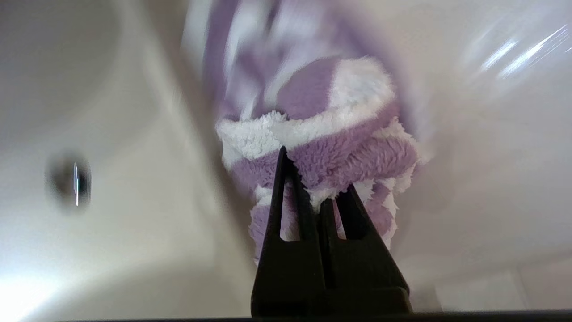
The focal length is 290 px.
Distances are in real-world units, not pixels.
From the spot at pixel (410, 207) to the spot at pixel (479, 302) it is nine centimetres.
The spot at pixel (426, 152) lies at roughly twenty-three centimetres from the camera.
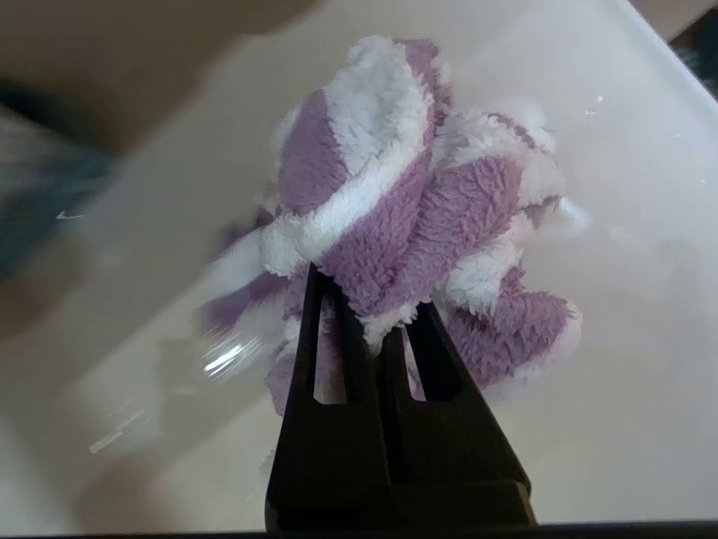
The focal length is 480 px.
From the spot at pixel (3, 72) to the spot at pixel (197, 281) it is fifteen centimetres.
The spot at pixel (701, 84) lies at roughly twenty-five centimetres from the camera.
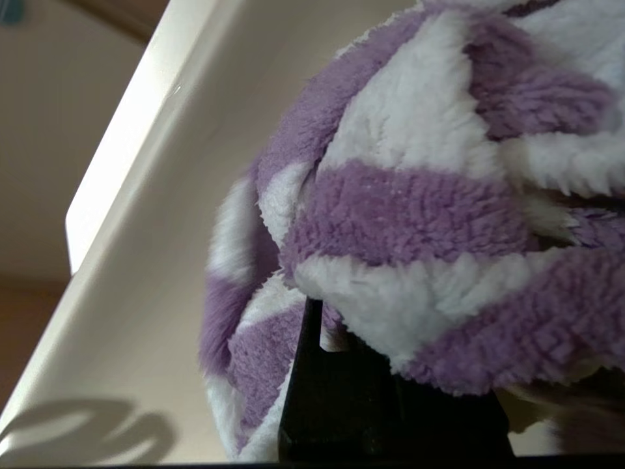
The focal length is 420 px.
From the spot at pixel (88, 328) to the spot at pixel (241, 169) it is nine centimetres.
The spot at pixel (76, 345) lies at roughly seventeen centimetres from the camera.
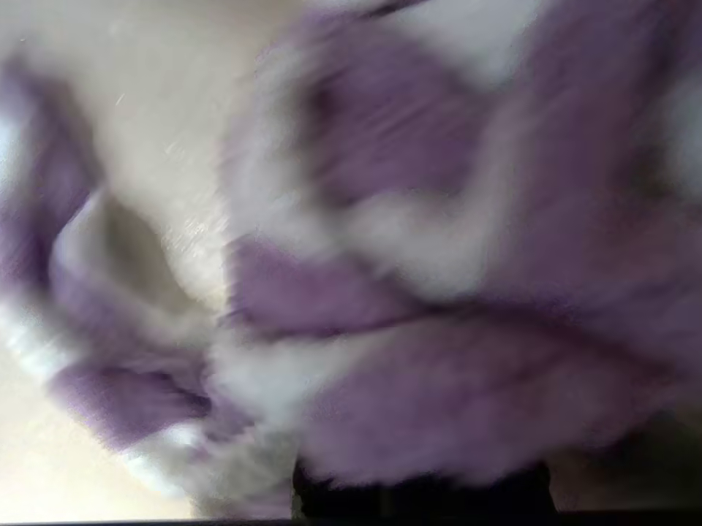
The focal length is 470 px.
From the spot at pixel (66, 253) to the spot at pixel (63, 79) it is six centimetres.
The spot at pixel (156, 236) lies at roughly fifteen centimetres from the camera.
